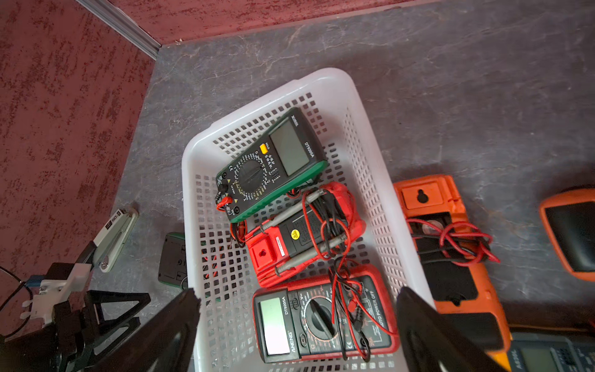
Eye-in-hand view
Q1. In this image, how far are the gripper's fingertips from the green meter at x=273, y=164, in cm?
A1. 20.1 centimetres

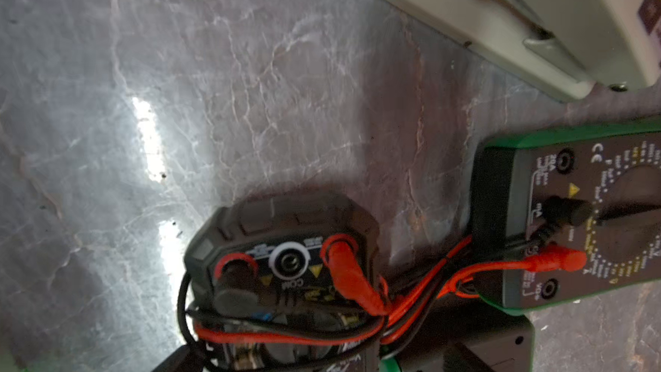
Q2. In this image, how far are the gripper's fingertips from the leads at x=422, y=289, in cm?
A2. 6.3 centimetres

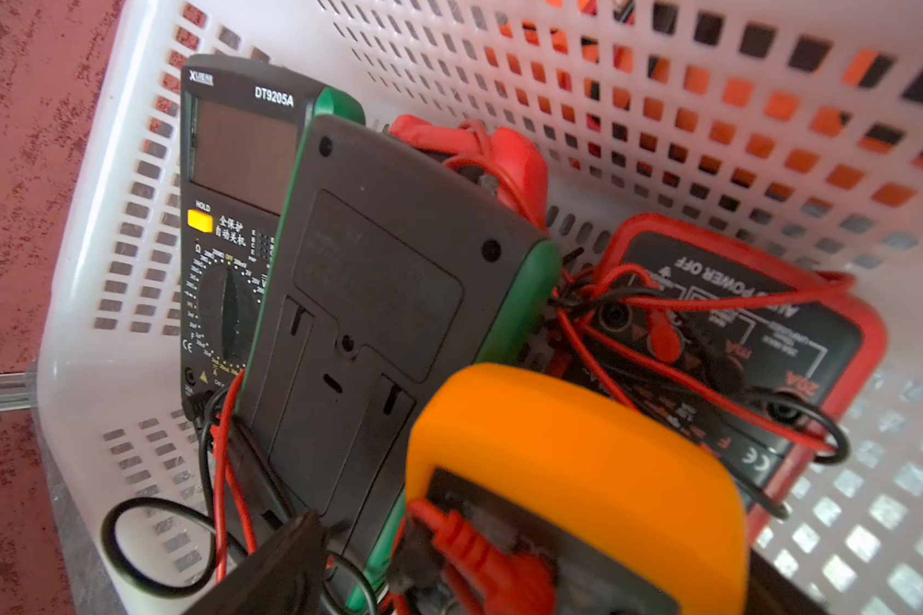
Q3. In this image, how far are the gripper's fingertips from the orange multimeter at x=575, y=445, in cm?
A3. 4.4 centimetres

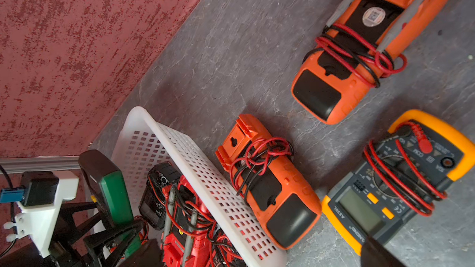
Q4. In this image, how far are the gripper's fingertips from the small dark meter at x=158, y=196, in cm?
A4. 34.2 centimetres

